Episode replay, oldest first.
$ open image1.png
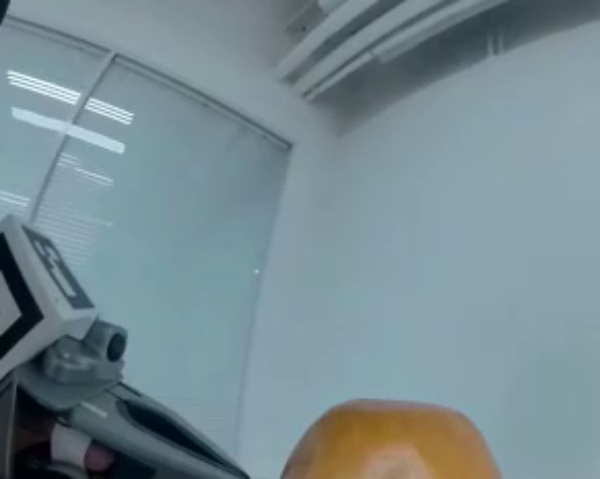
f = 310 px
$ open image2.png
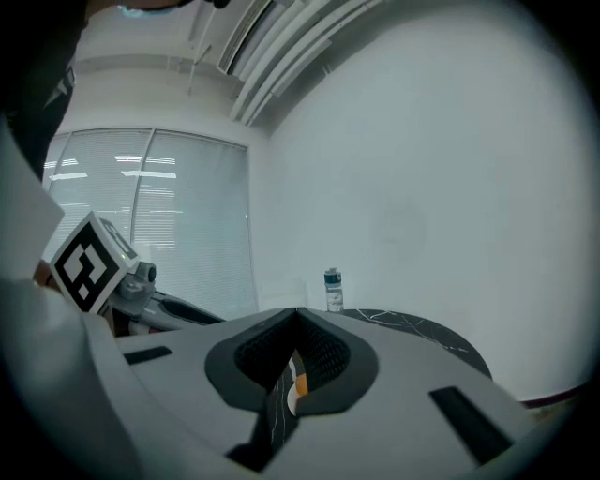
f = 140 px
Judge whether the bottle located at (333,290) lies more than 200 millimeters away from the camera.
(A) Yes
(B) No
A

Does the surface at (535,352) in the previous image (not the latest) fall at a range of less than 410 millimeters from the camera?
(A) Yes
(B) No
B

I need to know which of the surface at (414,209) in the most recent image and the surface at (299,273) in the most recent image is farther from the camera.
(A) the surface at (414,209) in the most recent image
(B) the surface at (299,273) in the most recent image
B

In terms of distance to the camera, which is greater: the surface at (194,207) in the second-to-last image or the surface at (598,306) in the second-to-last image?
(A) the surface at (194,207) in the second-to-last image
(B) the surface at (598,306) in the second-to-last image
A

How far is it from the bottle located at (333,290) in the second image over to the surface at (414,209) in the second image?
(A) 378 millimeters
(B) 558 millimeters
B

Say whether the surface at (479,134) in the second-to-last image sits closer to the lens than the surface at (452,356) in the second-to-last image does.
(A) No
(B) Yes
A

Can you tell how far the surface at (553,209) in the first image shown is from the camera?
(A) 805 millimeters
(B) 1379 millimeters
A

